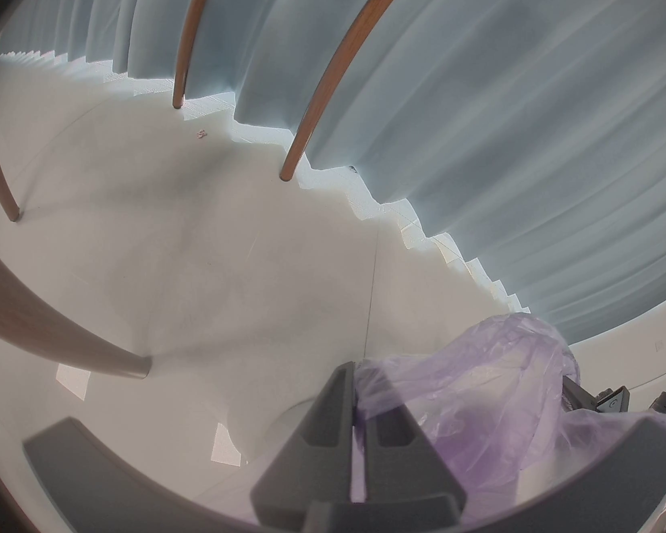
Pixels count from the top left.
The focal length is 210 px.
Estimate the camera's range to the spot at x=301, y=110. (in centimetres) 40.1 centimetres
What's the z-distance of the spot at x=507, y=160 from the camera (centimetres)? 33.8 centimetres
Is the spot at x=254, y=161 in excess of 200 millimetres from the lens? Yes
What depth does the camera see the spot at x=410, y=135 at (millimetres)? 371 millimetres
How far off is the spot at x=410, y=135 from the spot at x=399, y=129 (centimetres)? 3.2 centimetres
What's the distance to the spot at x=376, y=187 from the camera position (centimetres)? 47.9 centimetres
